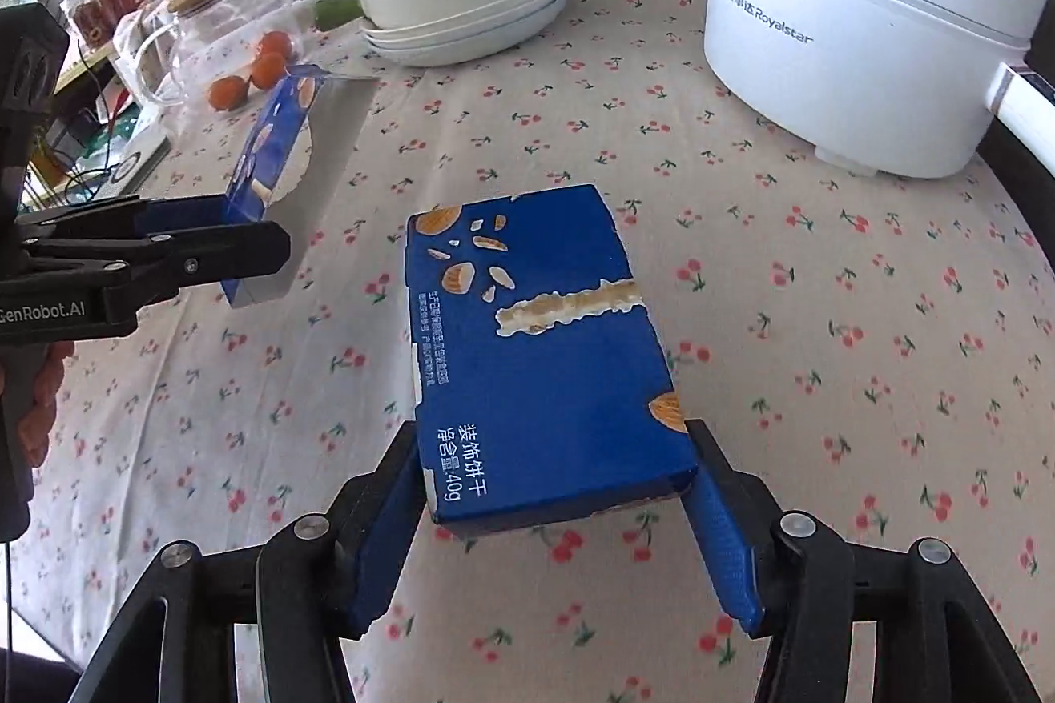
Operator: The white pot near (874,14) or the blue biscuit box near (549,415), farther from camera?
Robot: white pot
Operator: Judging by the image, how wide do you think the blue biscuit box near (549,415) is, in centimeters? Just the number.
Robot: 5.7
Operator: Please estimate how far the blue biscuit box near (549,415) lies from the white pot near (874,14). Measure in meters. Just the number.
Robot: 0.231
